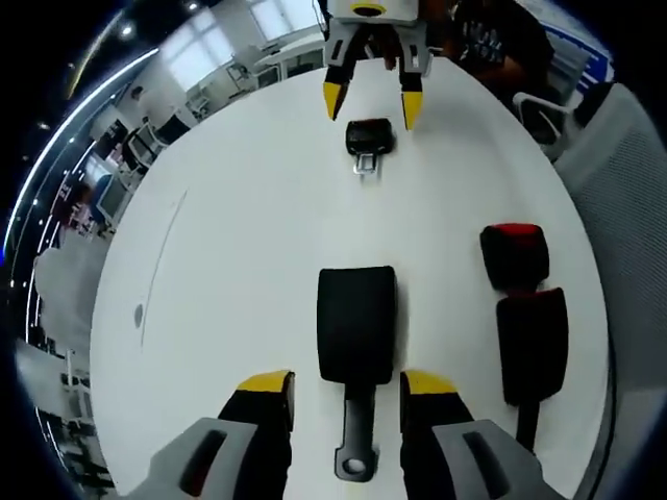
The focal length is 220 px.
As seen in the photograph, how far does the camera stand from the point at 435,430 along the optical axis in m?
0.051

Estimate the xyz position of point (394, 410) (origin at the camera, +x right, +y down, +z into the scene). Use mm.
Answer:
(36, 103, 127)

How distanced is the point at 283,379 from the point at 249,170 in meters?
0.292

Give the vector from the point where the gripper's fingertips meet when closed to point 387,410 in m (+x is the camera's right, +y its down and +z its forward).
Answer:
(0.028, 0.044, 0.012)

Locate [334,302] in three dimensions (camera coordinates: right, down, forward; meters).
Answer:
(-0.005, 0.025, 0.140)

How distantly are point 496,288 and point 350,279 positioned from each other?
0.109 metres

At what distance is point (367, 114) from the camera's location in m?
0.265

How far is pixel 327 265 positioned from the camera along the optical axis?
185mm

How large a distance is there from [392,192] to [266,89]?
0.605 metres

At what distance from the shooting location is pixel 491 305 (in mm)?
135

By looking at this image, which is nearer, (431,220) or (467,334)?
(467,334)

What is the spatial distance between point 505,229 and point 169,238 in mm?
444

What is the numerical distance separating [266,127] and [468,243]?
0.380m

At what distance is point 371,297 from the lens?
0.135m

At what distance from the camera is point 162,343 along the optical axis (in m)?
0.209

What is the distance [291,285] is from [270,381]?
0.356ft

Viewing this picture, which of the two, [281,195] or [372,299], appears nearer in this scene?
[372,299]

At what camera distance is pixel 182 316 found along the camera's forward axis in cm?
21.3

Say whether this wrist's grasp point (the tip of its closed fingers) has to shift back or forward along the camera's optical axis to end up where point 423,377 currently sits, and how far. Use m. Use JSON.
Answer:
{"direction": "back", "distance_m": 0.027}

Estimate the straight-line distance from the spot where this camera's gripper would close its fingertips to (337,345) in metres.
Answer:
0.019

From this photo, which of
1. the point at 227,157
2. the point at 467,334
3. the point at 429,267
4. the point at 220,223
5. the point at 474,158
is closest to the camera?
the point at 467,334

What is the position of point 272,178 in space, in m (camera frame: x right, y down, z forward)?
(-0.088, -0.108, 0.254)

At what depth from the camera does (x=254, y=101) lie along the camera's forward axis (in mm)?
449

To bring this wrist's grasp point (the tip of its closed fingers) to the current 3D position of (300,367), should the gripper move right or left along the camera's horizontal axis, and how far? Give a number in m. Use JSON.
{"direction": "left", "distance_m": 0.036}

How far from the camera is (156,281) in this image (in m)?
0.259

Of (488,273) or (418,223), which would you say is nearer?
(488,273)

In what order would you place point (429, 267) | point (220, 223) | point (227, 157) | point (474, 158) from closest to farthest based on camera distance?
1. point (429, 267)
2. point (474, 158)
3. point (220, 223)
4. point (227, 157)
